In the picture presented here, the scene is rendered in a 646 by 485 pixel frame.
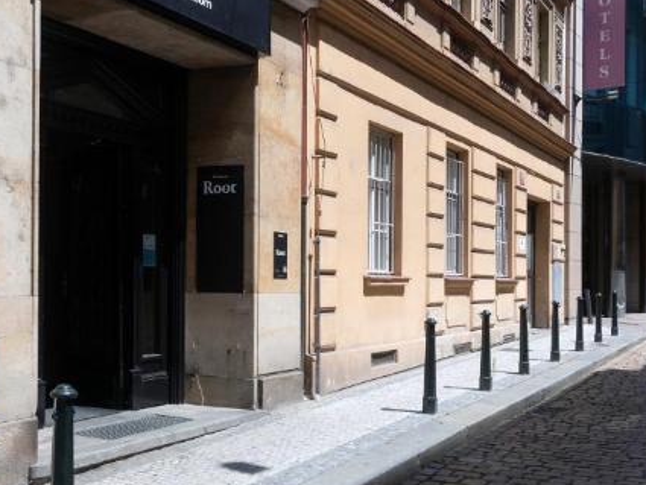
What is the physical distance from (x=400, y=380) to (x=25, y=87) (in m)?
6.72

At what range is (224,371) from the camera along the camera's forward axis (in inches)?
366

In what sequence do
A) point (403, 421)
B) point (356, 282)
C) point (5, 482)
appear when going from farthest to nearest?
point (356, 282) → point (403, 421) → point (5, 482)

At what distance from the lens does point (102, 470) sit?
691 cm

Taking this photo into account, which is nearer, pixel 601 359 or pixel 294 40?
pixel 294 40

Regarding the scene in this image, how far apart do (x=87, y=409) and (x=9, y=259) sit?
2.90 meters

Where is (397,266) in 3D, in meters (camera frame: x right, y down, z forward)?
(0.96, 0.30, 12.62)

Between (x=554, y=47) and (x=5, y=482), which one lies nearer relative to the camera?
(x=5, y=482)

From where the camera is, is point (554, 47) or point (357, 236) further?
point (554, 47)

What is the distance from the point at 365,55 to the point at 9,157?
605cm

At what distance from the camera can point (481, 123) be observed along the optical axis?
15857 mm

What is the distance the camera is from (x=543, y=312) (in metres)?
21.3

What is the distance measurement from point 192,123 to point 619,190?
66.5 feet

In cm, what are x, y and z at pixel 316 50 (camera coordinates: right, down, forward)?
(-7, -207, 1031)

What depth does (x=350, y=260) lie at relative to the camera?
11.1 meters

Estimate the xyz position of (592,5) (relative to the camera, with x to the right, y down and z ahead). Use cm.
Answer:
(646, -571, 2309)

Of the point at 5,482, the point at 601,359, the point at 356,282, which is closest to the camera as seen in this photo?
the point at 5,482

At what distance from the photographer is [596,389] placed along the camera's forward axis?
11.9 metres

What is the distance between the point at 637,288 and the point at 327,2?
20.8 m

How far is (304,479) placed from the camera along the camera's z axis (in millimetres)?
6676

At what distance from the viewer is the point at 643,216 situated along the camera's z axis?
2930 centimetres

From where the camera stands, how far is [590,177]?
89.9 feet

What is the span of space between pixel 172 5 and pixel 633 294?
922 inches
